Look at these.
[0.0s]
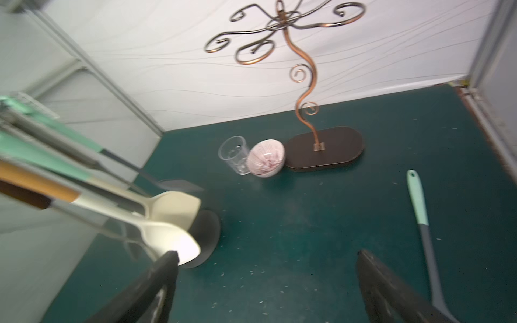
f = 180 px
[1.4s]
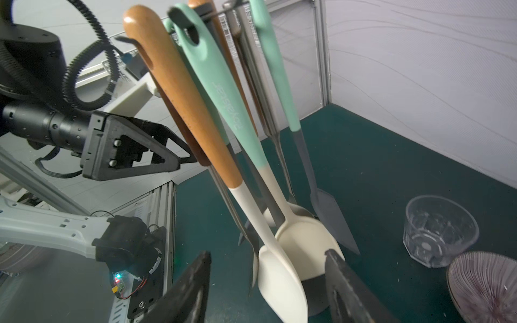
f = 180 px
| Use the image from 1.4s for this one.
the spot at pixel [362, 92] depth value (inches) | 25.0 |
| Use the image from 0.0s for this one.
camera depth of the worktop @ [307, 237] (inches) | 15.3 |
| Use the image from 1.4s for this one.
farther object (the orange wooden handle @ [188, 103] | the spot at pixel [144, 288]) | spot at pixel [144, 288] |
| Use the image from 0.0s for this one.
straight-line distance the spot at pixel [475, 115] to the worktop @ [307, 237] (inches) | 18.0 |
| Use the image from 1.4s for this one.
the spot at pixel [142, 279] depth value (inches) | 16.9 |
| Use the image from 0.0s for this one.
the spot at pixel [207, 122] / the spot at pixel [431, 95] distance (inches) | 31.0 |
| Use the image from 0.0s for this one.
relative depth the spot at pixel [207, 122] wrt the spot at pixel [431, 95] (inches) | 14.0 |
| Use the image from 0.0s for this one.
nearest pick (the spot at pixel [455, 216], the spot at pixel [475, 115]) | spot at pixel [455, 216] |
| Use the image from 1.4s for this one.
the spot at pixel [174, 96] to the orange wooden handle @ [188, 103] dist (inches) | 0.3 |
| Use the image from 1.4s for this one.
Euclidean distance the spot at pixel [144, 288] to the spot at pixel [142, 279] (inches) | 0.9 |
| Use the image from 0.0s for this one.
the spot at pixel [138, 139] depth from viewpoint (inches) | 34.0 |
